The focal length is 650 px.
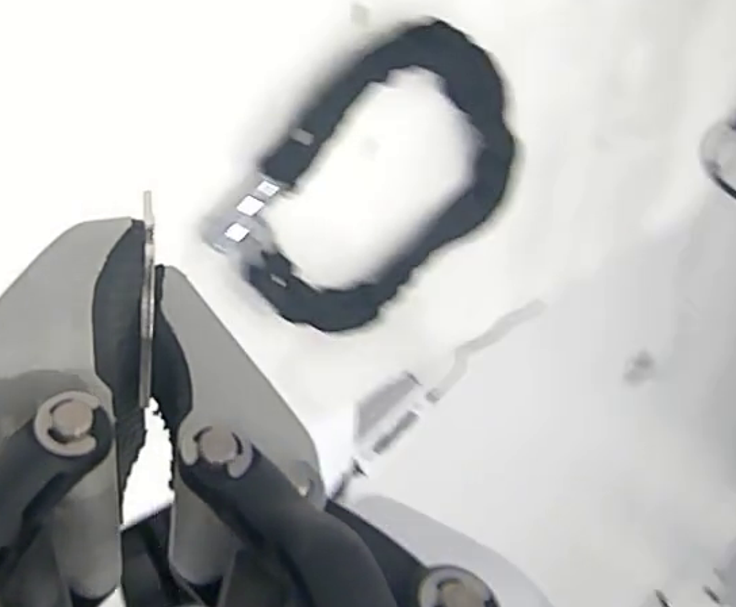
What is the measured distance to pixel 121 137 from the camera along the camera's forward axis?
0.954ft

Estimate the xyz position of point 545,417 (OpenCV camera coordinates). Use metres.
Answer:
(0.614, 0.407, 2.666)

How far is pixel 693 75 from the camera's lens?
2.218 ft

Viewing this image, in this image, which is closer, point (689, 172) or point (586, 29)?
point (586, 29)

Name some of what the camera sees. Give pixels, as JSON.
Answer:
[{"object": "thin metal key", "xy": [148, 222]}]

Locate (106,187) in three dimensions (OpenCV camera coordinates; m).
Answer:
(-0.123, -0.057, 0.295)

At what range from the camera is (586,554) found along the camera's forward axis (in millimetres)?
3830

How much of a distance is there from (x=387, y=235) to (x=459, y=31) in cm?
13.5

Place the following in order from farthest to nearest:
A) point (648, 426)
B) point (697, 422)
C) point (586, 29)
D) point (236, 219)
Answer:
1. point (697, 422)
2. point (648, 426)
3. point (586, 29)
4. point (236, 219)

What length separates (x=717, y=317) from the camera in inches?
134.14

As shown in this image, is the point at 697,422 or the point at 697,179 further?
the point at 697,422

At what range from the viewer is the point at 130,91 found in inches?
11.21

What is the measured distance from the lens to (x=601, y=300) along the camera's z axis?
2531 millimetres

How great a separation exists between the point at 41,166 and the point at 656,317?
2922 millimetres

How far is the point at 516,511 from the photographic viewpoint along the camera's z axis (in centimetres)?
293.3

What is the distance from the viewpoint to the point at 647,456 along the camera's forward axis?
12.031ft

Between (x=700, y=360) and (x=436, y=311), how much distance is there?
3.278 metres
